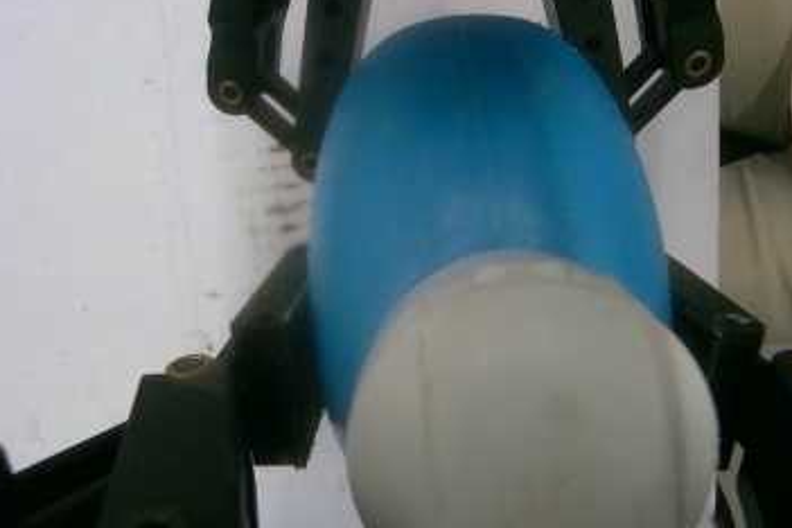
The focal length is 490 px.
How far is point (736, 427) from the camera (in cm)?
7.7
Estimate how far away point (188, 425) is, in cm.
6.1
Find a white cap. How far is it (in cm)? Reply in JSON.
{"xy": [531, 420], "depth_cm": 5.4}
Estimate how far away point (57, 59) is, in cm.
27.3
